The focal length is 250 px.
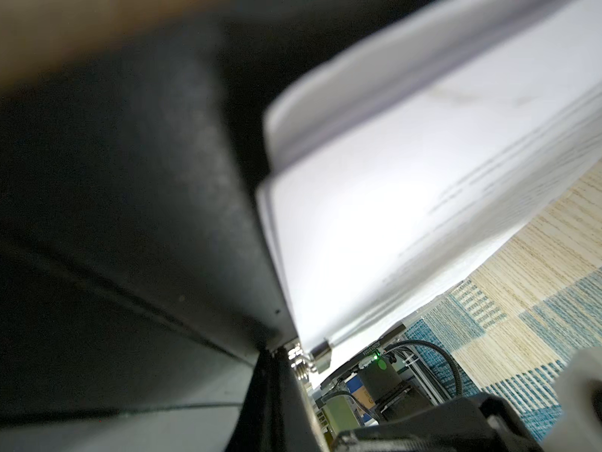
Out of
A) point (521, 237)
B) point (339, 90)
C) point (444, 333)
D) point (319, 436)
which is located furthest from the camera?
point (444, 333)

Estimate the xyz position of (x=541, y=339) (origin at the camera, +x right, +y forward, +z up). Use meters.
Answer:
(0.468, 0.540, -0.206)

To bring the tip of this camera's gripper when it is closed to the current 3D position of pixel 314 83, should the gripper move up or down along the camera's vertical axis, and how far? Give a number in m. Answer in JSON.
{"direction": "up", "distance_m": 0.070}

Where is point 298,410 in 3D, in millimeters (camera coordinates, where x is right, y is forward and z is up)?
(-1, 68, -45)

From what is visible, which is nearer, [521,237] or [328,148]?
[328,148]

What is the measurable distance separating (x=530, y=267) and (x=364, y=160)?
63.7 centimetres

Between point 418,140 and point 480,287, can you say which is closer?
point 418,140

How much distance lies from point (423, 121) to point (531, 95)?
0.030m

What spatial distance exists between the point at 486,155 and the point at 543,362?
2.299 feet

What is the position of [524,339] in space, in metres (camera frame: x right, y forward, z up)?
(0.454, 0.562, -0.216)

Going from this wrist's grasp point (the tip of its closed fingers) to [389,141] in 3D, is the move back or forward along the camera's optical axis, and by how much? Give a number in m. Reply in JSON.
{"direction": "back", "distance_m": 0.046}

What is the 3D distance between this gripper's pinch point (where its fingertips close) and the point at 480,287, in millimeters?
646

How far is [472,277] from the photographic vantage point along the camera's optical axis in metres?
0.601

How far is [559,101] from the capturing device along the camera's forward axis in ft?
0.224

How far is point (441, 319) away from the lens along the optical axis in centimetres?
69.3

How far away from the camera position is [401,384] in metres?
0.460

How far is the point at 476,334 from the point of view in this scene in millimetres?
633

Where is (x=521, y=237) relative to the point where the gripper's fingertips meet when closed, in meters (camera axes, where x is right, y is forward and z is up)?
(0.426, 0.423, 0.029)

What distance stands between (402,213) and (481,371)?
30.79 inches

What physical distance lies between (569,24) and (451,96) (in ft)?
0.087

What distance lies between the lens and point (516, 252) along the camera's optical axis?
528 millimetres

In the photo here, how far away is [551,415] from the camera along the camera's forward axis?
56.8 cm

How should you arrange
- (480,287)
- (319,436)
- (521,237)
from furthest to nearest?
(480,287) > (521,237) > (319,436)

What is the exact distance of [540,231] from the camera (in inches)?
19.53

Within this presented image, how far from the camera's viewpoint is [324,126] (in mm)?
43

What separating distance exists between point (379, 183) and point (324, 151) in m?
0.016

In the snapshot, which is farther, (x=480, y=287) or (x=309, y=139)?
(x=480, y=287)
